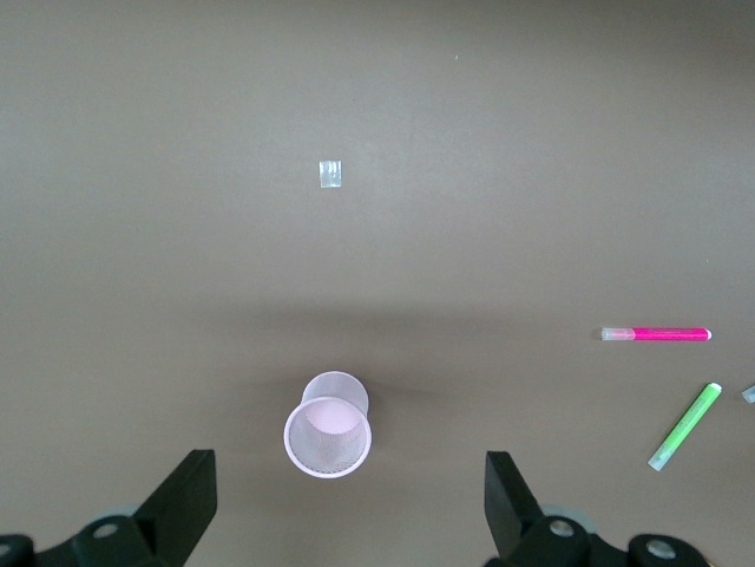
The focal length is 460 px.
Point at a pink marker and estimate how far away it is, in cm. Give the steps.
Location: (641, 333)
Edge pixels: (602, 334), (710, 334)
Size in the image = 710 - 602 = 108 px
Physical size ≈ 13.4 cm
Depth = focal length · physical size / size in the image = 460 · 13.4 / 108 = 57.1 cm
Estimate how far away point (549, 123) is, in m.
0.523
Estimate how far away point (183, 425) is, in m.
0.574
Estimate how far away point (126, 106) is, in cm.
51.9
